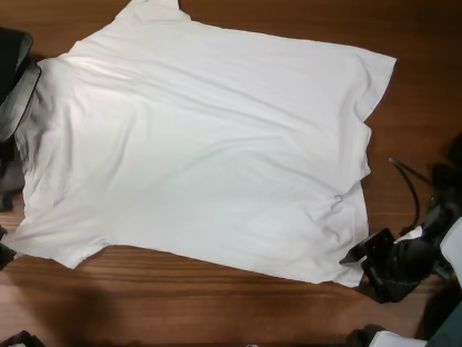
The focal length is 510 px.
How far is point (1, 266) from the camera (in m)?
0.743
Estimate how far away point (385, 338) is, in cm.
65.6
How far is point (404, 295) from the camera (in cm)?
78.3
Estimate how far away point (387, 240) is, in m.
0.804
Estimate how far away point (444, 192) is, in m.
0.755
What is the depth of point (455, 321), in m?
0.464
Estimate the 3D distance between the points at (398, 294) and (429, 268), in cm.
8.9
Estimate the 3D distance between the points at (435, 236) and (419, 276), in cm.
10.1
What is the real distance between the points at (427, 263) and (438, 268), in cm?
1.5
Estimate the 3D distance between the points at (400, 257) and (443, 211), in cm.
11.8
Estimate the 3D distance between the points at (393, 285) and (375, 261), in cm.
4.5
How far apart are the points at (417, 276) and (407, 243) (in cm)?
4.9
